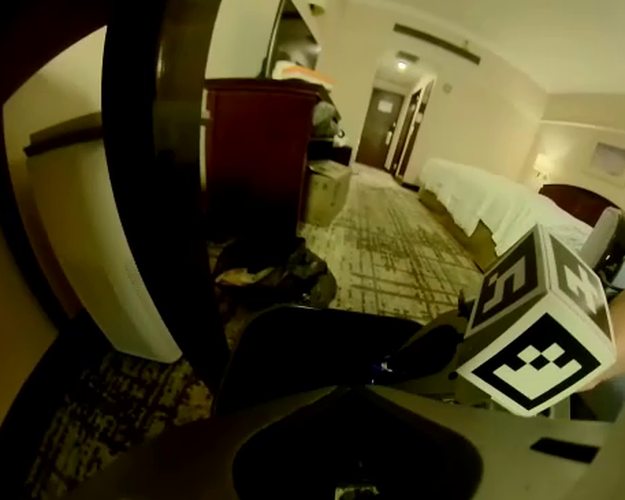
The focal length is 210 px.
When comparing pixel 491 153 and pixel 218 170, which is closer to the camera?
pixel 218 170

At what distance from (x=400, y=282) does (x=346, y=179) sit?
89.5 centimetres

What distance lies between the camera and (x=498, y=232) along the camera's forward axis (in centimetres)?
97.0

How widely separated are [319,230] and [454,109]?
3372 millimetres

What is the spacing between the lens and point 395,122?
3942 mm

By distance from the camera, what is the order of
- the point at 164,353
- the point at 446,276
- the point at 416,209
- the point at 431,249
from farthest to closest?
the point at 416,209 → the point at 431,249 → the point at 446,276 → the point at 164,353

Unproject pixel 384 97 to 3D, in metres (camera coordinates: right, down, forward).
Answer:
(1.390, -3.295, 3.770)

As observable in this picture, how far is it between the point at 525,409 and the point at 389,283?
0.857 metres

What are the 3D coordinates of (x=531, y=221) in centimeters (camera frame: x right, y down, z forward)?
(119.9, -20.7, 77.6)

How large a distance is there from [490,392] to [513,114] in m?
4.658

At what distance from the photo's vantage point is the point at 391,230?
1.443m

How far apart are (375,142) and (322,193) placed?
389.8 cm

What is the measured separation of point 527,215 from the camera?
0.807m

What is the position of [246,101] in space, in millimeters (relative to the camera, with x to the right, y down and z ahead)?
(-247, -532, 675)

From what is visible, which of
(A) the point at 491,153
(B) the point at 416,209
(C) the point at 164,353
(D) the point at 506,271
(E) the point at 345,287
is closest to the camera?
(D) the point at 506,271

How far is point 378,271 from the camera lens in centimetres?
94.8

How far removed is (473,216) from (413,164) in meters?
2.266

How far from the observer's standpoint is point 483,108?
7.908 feet

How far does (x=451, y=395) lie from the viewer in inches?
3.97

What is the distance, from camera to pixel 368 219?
155.3 cm

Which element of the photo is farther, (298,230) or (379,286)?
(298,230)

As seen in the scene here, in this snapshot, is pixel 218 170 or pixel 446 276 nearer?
pixel 218 170

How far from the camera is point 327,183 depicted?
115.7cm
